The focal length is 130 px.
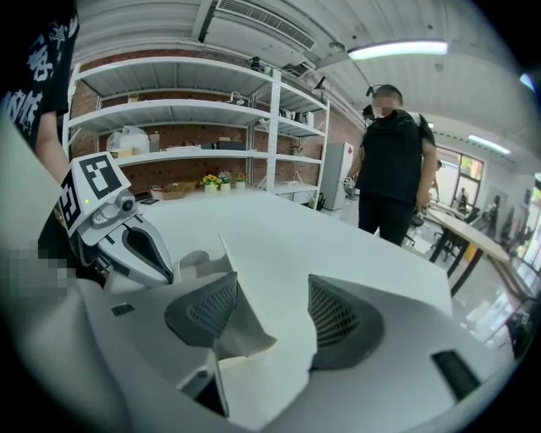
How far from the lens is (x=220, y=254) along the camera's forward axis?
229mm

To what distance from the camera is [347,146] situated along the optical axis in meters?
2.207

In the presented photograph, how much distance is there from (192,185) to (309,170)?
2.347 meters

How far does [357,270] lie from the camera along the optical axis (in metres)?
0.198

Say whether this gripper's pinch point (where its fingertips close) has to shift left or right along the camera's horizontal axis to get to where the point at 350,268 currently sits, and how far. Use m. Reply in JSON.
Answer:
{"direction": "right", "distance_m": 0.152}

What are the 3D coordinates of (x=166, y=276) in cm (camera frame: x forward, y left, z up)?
(12.9, 13.7, -8.2)

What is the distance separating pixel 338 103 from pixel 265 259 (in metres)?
3.629

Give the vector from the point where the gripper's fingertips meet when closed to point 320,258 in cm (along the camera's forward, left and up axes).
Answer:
(12.5, -10.2, -3.5)

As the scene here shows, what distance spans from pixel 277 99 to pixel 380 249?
1.580 metres

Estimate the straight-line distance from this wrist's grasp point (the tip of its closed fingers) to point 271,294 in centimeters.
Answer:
8.2

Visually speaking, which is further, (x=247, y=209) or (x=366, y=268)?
(x=247, y=209)

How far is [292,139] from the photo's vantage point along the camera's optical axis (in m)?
2.140

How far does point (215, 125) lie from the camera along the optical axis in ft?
4.593

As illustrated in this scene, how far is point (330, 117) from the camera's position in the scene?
8.291 ft

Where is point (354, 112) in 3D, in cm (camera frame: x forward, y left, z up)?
(235.4, -207.9, 254.7)

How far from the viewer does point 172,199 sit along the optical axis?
100.6 centimetres

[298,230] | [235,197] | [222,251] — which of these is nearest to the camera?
[222,251]

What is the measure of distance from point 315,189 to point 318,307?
204.7cm

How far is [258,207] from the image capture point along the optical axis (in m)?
0.478

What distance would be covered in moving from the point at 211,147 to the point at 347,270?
1.332 metres

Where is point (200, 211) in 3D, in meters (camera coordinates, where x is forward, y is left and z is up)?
(0.423, 0.255, 0.008)

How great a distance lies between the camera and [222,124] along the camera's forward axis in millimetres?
1416

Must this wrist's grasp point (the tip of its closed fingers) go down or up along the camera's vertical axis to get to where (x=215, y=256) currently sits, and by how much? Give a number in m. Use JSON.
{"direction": "down", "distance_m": 0.029}

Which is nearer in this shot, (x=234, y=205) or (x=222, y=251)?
(x=222, y=251)

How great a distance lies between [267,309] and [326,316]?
96 millimetres

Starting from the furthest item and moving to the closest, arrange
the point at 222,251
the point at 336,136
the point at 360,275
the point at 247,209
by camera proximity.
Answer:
the point at 336,136 > the point at 247,209 > the point at 222,251 > the point at 360,275

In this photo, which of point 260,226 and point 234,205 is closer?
point 260,226
